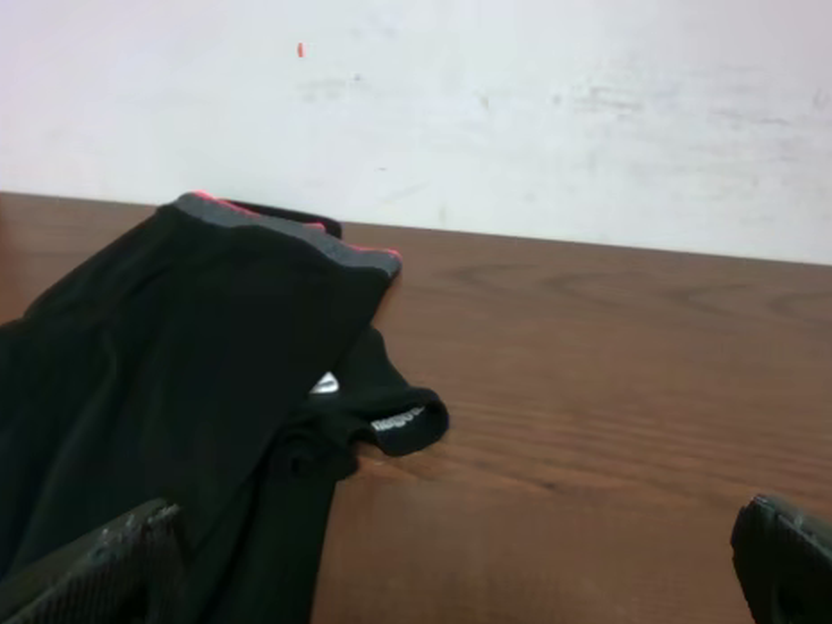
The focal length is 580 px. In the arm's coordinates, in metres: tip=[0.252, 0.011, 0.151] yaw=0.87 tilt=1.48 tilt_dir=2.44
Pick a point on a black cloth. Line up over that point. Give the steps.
Black cloth: at (124, 401)
Where the gripper would land: below the image
Error right in the image ≈ -0.174 m
Error up in the image ≈ 0.180 m
Image right, in the arm's axes = (cos(yaw), sin(yaw)) = (cos(0.87), sin(0.87)) = (0.645, 0.764)
Image up, in the arm's axes = (-sin(yaw), cos(yaw)) = (-0.764, 0.645)
Move = error right * image right + error up * image up = -0.174 * (0.645, 0.764) + 0.180 * (-0.764, 0.645) = (-0.250, -0.017) m
Target = tip + move = (0.252, 0.011) + (-0.250, -0.017) = (0.002, -0.006) m
Distance to move = sqrt((-0.250)^2 + (-0.017)^2) = 0.251 m
Lined up already (within 0.02 m)? 0.251 >= 0.02, so no
